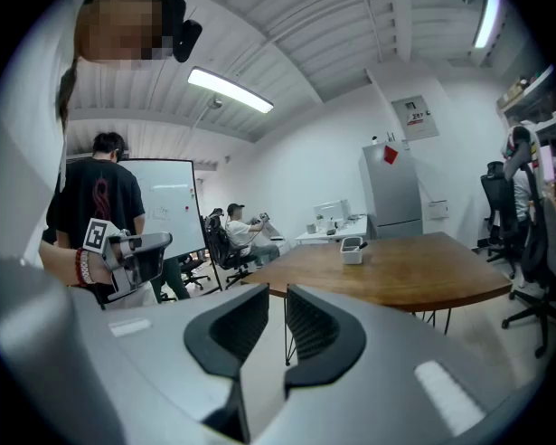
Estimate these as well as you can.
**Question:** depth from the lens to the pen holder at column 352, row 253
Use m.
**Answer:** 0.542 meters

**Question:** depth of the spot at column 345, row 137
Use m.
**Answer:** 1.744 meters

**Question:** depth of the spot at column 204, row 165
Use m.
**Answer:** 3.760 meters

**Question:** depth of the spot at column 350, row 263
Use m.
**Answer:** 0.555 meters

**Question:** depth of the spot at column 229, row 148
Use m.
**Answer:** 3.277 meters

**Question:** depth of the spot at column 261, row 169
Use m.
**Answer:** 2.890 meters

